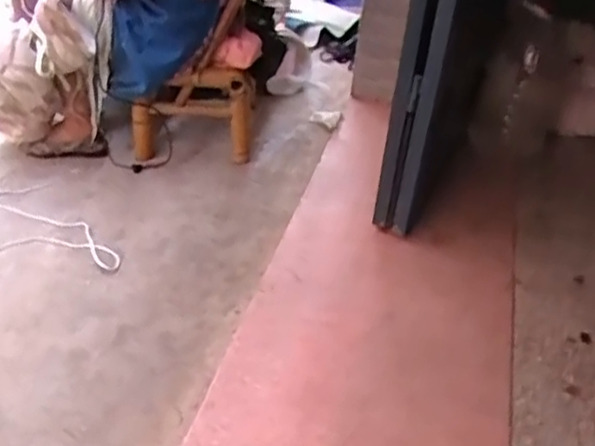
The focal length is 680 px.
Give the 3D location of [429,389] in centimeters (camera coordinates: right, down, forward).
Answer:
(22.7, 28.7, 117.3)

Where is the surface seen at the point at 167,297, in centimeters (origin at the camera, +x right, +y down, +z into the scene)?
(-25.8, 14.8, 136.2)

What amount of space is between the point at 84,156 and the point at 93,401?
2.750 feet

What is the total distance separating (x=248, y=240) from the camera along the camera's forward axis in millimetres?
1545

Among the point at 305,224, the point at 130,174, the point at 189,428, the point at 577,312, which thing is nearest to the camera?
the point at 189,428

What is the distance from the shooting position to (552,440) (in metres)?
1.142

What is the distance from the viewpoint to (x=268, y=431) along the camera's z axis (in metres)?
1.118

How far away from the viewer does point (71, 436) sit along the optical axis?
3.619 feet

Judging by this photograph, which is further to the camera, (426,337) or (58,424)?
(426,337)

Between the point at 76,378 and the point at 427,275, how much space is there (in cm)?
79.2

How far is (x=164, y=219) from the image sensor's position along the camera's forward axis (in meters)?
1.579

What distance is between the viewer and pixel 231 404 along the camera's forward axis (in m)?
1.154

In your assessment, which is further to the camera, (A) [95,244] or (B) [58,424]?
(A) [95,244]

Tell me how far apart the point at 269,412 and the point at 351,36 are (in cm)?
182.4

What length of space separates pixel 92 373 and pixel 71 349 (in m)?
0.127

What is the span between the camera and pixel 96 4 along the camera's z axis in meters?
1.596

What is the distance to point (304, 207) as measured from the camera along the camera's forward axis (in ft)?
5.372

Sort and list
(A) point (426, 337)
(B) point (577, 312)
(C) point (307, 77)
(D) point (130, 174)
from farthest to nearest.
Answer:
(C) point (307, 77) → (D) point (130, 174) → (B) point (577, 312) → (A) point (426, 337)

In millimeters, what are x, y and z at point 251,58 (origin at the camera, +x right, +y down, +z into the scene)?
(-108, -389, 1614)

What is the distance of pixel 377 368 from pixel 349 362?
0.055 meters

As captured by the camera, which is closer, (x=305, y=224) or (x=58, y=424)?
(x=58, y=424)

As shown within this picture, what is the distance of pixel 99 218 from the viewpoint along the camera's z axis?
1687mm

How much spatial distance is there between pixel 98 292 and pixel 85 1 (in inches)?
27.74
